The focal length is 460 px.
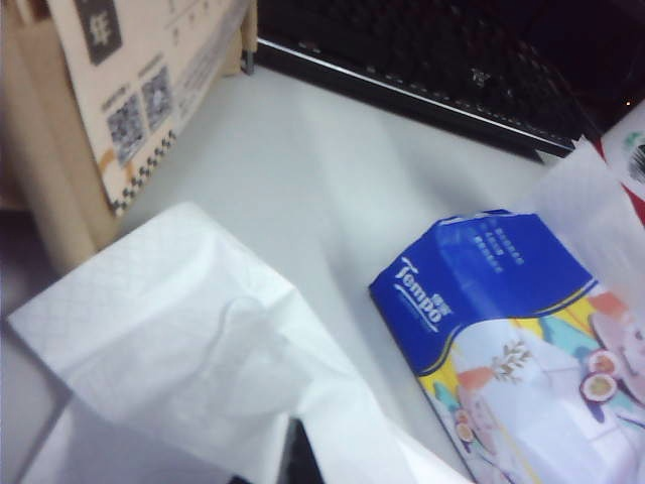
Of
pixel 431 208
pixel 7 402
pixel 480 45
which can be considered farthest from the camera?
pixel 480 45

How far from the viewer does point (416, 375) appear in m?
0.195

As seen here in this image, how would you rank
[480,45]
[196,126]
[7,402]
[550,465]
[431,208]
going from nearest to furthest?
[7,402] < [550,465] < [196,126] < [431,208] < [480,45]

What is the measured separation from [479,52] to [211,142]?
0.297 metres

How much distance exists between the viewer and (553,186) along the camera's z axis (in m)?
0.182

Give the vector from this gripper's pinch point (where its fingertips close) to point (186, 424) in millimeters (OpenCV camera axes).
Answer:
(-32, 13, 35)

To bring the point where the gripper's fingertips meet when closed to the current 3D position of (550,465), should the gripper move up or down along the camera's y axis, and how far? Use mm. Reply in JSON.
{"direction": "down", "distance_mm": 35}

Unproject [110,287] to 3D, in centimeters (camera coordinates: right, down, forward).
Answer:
(-6.7, 1.4, 14.0)

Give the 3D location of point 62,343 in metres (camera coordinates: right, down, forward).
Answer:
(-0.074, 0.028, 0.128)

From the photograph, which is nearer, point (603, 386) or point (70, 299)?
point (70, 299)

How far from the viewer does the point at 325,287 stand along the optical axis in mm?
210

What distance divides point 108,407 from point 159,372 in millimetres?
16

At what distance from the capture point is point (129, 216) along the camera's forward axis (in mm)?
181

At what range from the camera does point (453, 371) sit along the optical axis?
0.176 metres

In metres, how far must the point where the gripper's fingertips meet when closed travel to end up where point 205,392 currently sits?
0.051

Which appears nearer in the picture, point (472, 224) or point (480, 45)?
point (472, 224)

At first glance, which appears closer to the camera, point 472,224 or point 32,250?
point 32,250

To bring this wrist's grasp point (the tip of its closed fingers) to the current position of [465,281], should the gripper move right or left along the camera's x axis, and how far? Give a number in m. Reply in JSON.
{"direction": "right", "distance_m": 0.059}

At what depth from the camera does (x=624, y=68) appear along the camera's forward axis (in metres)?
0.571

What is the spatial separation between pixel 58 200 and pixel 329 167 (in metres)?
0.168

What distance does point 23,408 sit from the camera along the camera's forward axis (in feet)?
0.392

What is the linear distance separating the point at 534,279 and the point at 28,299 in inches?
6.76

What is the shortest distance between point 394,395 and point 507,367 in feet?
0.165

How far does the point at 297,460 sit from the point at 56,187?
93 millimetres

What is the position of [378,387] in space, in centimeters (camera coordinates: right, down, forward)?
(2.0, 6.0, 18.9)

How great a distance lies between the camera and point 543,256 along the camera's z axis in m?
0.175

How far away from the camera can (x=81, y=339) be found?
130mm
